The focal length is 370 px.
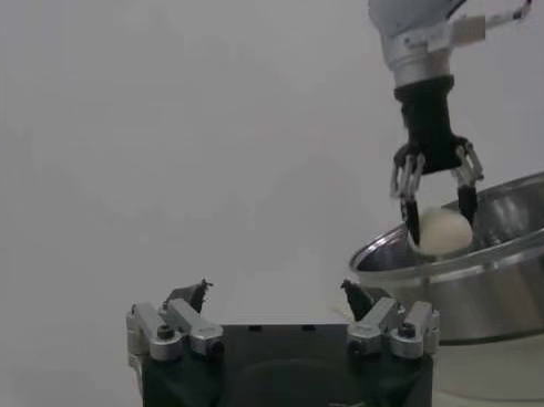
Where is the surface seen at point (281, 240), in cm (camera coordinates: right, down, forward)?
(1.7, 6.7, 65.8)

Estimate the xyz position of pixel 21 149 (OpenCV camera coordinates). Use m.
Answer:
(-0.411, -0.088, 0.576)

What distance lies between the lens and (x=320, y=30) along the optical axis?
0.686 meters

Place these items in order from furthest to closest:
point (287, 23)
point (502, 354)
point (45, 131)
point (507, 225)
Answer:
point (287, 23)
point (45, 131)
point (507, 225)
point (502, 354)

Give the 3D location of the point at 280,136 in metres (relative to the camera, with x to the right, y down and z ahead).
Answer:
(0.015, -0.121, 0.663)

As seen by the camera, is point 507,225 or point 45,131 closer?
point 507,225

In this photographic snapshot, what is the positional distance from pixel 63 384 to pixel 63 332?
87 mm

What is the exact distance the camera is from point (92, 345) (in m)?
0.595

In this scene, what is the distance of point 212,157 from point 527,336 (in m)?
0.497

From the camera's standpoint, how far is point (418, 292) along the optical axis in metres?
0.332

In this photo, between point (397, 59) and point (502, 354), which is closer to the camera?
point (502, 354)

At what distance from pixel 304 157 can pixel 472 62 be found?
1.390 feet

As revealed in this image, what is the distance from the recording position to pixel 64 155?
0.589 metres

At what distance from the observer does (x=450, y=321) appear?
12.44 inches

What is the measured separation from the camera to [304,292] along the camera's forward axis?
662mm

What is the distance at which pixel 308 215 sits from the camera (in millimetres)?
668

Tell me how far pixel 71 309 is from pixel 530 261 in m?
0.627

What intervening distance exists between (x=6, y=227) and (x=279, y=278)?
46.4 centimetres

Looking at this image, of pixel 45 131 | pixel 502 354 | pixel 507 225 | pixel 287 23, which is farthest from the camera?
pixel 287 23

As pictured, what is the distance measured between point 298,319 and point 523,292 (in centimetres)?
42.1

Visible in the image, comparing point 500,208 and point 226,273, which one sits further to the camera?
point 226,273

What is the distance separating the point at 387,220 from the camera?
0.697m

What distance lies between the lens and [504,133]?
768 millimetres
